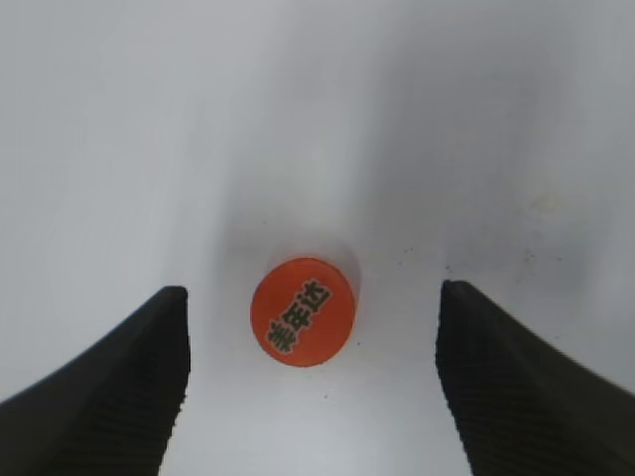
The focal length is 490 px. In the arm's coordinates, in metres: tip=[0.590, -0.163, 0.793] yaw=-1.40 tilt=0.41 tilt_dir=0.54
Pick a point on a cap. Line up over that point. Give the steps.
Cap: pixel (303, 310)
Where the gripper would land: (324, 304)
Gap right in the picture ≈ -0.005 m
Gap up in the picture ≈ -0.001 m
Picture right, in the arm's axes = (cos(yaw), sin(yaw)) = (cos(-1.40), sin(-1.40)) = (0.170, -0.985)
Picture up, in the arm's axes = (-sin(yaw), cos(yaw)) = (0.985, 0.170)
Move = gap right × picture right + gap up × picture up = -0.005 × (0.170, -0.985) + (-0.001) × (0.985, 0.170) = (-0.002, 0.005) m
New position = tip + move = (0.590, -0.163) + (-0.002, 0.005) = (0.588, -0.158) m
Distance to move = √((-0.002)² + 0.005²) = 0.005 m
Lined up to begin with (within 0.02 m)? 0.005 < 0.02, so yes
